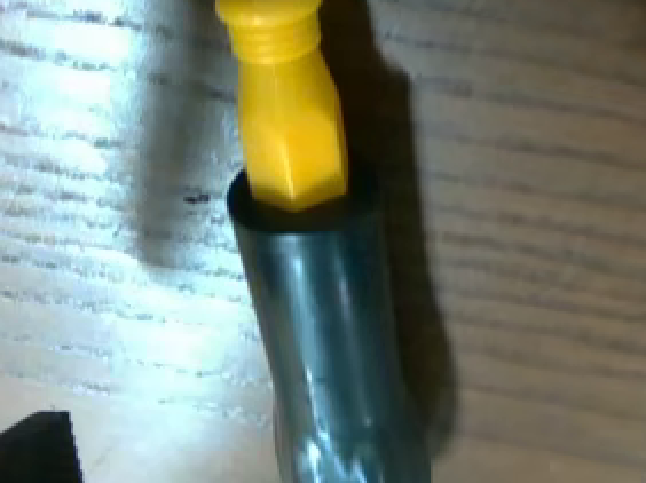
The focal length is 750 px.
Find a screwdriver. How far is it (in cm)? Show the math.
Pixel: (303, 195)
Endpoints: (228, 198), (372, 170)
Apparent size = sqrt((372 - 228)^2 + (198 - 170)^2) = 147 px
Actual size ≈ 1.7 cm
Distance = focal length * actual size / apparent size = 750 * 1.7 / 147 = 8.7 cm
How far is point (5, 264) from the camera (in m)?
0.111
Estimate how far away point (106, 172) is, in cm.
10.0
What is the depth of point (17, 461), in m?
0.080
